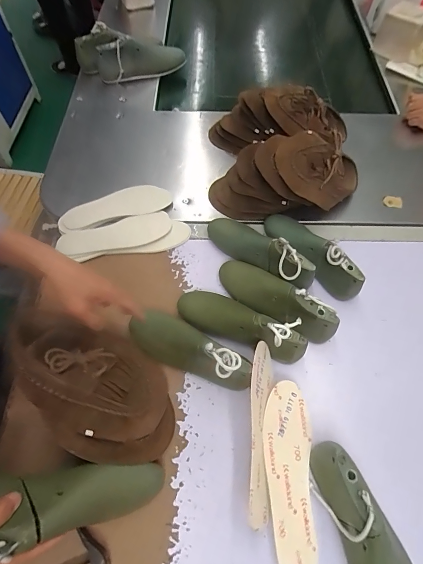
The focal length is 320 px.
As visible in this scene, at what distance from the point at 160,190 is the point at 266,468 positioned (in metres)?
0.611

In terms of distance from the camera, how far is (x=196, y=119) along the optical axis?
35.57 inches

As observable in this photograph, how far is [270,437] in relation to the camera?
499mm

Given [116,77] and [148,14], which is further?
[148,14]

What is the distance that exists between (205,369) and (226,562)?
10.39 inches

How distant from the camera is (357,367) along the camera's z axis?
58.6 centimetres

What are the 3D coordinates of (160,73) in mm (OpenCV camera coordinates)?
(-155, -632, 970)

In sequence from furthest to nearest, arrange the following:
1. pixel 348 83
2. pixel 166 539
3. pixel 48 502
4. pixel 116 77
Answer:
pixel 348 83
pixel 116 77
pixel 166 539
pixel 48 502

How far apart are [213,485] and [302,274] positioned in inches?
15.01

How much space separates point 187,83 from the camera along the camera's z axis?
106.3 cm

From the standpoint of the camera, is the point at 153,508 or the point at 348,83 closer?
the point at 153,508

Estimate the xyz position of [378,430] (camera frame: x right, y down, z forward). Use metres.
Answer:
(0.283, 0.252, 0.542)

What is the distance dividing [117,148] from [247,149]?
1.181ft

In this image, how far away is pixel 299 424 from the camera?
1.711ft

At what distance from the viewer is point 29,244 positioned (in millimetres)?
411

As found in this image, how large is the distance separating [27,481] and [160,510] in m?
0.194

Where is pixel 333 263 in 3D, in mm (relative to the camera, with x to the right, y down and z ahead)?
(227, -35, 593)

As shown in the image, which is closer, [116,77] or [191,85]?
[116,77]

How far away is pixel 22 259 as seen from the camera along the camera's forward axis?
40.9 cm

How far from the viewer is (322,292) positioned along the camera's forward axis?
65.1 cm

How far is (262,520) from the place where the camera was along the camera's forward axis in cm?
45.4

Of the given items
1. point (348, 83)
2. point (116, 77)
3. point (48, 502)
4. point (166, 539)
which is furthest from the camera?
point (348, 83)

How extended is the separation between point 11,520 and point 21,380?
0.174m
